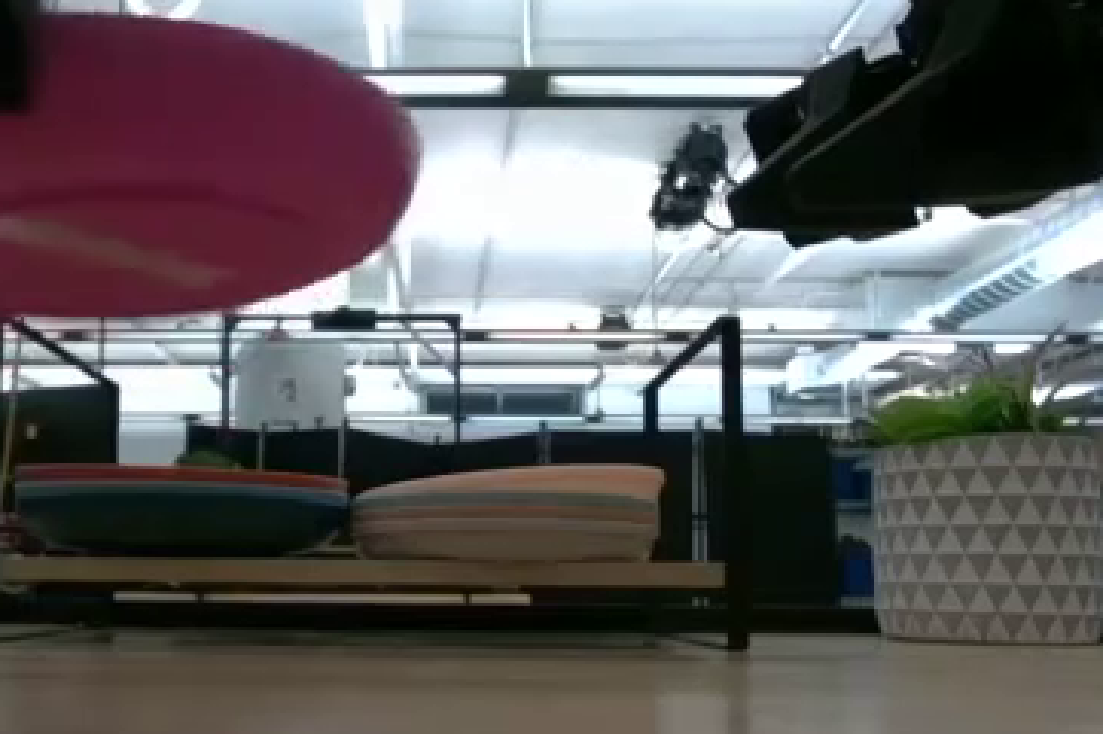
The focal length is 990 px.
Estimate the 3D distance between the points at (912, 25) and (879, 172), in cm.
9.4
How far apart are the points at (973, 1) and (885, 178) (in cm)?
5.4
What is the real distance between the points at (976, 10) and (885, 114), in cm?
3.8
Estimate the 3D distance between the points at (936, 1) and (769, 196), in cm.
9.3
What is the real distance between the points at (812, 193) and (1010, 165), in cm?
5.3
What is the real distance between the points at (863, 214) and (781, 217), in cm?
3.5
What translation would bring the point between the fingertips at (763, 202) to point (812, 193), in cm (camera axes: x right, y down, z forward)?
0.8, 0.2, -1.5
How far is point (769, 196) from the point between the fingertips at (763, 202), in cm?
1.7
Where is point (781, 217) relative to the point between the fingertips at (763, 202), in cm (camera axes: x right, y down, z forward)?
1.1, 0.0, 1.6
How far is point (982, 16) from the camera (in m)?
0.26
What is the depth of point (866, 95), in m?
0.31
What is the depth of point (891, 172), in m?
0.27
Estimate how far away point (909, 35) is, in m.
0.32
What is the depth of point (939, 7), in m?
0.32
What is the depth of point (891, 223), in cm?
31.6
